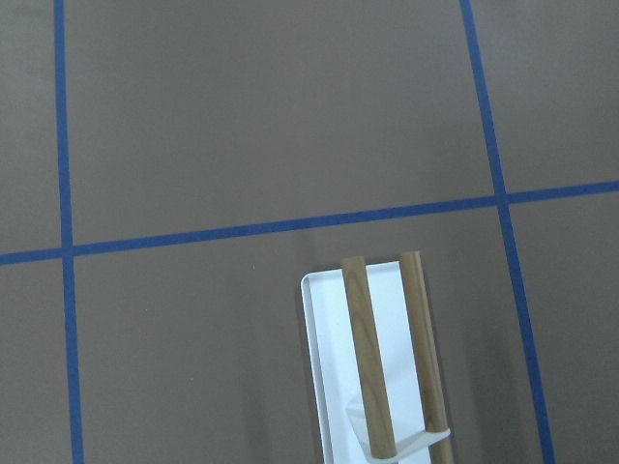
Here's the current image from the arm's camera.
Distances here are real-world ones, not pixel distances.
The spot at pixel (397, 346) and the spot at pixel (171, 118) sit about 29.6 centimeters from each other.
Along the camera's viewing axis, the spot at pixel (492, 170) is 41.7 centimeters out.
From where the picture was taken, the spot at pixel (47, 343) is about 40.0 centimeters away.
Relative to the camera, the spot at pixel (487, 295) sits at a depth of 40.1 centimeters.
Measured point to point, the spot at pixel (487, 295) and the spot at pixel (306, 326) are 16.4 centimeters apart.
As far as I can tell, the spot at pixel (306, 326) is 39.9 centimeters from the camera.
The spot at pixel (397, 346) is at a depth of 39.5 centimeters.
